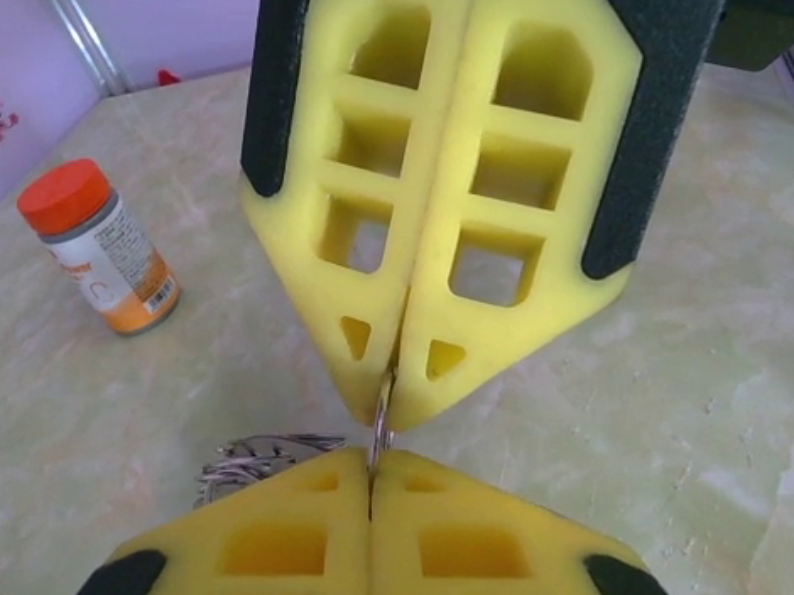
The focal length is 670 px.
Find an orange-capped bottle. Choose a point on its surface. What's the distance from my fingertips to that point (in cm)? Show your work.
Where the fingertips would meet: at (370, 442), depth ≈ 9.5 cm
Orange-capped bottle: at (102, 247), depth ≈ 39.6 cm
Ahead = object depth − fingertip depth = 39.6 − 9.5 = 30.1 cm
Right of the fingertips ≈ -15.7 cm
Down from the fingertips ≈ -2.2 cm
Straight-line distance = √(ahead² + right² + down²) = √(30.1² + (-15.7)² + (-2.2)²) = 34.0 cm
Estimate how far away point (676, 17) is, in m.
0.07
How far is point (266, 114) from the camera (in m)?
0.09
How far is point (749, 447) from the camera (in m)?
0.26
